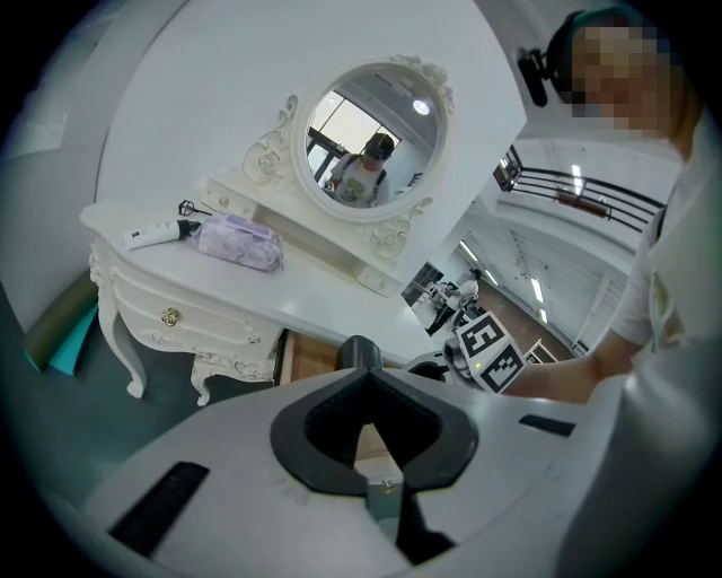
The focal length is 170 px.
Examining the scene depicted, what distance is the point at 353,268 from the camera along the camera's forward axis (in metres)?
0.616

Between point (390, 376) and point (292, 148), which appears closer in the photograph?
point (390, 376)

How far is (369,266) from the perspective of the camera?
1.893 ft

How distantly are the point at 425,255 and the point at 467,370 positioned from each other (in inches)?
25.60

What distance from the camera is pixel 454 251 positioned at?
4198 mm

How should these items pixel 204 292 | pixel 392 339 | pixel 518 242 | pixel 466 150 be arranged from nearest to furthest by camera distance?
pixel 204 292, pixel 392 339, pixel 466 150, pixel 518 242

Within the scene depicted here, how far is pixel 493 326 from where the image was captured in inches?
7.18

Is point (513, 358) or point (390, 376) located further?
point (513, 358)

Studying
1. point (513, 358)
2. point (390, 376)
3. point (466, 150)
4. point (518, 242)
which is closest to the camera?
point (390, 376)

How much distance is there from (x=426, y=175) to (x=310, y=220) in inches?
18.43

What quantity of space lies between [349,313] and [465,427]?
14.16 inches

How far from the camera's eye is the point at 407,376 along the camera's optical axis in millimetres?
100

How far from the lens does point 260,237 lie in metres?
0.279

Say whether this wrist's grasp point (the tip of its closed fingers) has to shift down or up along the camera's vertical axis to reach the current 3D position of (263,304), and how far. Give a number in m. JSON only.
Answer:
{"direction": "up", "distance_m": 0.026}

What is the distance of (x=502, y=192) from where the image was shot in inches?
88.44

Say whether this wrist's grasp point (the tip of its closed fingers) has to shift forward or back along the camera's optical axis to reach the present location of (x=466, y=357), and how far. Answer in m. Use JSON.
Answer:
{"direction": "forward", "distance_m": 0.075}

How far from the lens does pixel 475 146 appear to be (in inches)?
20.89

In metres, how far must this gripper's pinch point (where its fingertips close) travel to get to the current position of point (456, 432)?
0.072

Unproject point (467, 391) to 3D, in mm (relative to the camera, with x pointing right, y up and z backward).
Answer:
(51, -51, -68)

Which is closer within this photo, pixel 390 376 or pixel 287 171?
pixel 390 376

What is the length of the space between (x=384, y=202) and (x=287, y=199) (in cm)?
34.5

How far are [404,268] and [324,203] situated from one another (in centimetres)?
43.6

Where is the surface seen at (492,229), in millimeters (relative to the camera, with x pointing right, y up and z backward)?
(2799, 1256, -3096)

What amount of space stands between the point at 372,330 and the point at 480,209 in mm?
3331

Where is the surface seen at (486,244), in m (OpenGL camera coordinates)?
(3.178, 1.112, -3.786)

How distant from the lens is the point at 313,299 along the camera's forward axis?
35.1 cm

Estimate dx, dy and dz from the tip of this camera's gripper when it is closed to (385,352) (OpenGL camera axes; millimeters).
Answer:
(39, -88, -244)
